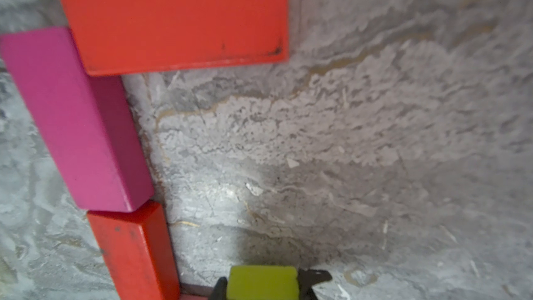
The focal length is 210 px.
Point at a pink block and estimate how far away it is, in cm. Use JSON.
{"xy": [77, 106], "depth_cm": 6.7}
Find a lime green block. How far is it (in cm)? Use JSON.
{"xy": [263, 292], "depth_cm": 8.0}
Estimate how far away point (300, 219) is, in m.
0.09
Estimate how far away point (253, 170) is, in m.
0.08
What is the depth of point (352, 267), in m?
0.10
